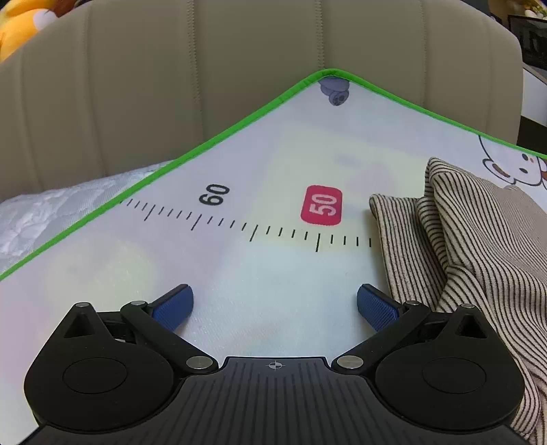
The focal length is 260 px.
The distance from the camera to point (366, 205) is 20 cm.
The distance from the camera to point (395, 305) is 10 cm.
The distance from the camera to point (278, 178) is 23 cm.
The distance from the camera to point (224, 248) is 16 cm.
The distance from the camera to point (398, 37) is 26 cm.
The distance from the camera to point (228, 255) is 16 cm.
